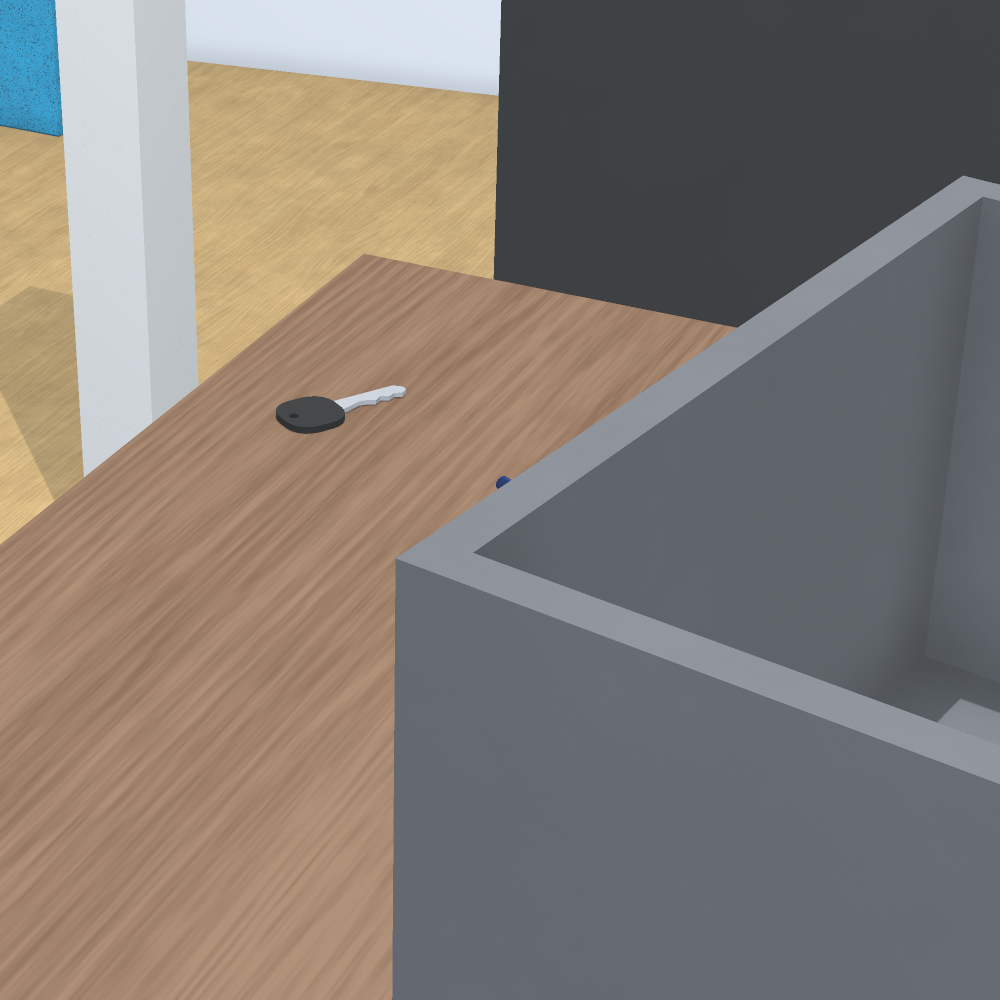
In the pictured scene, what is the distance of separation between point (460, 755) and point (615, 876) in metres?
0.046

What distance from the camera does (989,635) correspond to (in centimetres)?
83.4

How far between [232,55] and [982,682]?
3042 mm

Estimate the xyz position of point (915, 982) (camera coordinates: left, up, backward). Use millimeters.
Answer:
(-88, -102, -529)

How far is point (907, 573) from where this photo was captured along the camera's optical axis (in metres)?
0.815

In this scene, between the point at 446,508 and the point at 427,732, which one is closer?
the point at 427,732

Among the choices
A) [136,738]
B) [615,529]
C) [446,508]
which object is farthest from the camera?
[446,508]

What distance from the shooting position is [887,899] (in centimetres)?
52.5

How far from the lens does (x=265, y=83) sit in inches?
144.97

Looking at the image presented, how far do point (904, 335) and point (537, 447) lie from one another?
0.850ft

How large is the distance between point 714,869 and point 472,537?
0.094 metres

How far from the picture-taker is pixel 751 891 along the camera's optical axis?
54.6 cm

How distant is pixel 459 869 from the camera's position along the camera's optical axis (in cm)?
59.7

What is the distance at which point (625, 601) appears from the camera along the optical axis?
2.118 ft

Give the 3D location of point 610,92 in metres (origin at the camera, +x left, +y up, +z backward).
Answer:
(-0.056, 0.206, -1.269)

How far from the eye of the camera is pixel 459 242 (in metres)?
3.178

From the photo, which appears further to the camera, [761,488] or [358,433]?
[358,433]
